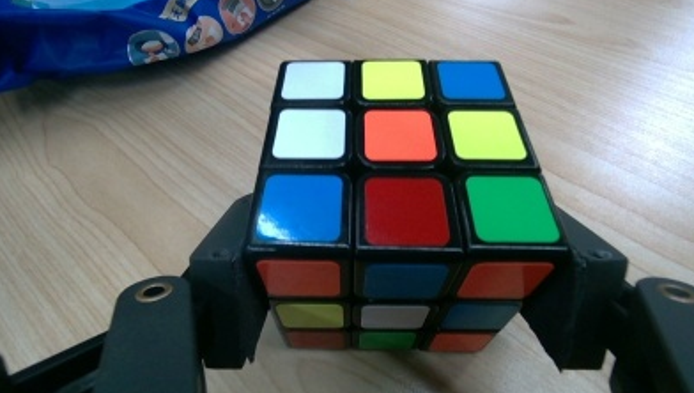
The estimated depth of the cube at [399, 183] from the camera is 7.1 centimeters.
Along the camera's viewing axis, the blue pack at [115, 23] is 15.7 centimeters out.
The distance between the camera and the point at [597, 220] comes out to 13.3 centimeters.
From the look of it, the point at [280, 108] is 8.4 centimeters from the camera.
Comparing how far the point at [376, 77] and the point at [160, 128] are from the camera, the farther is the point at [160, 128].
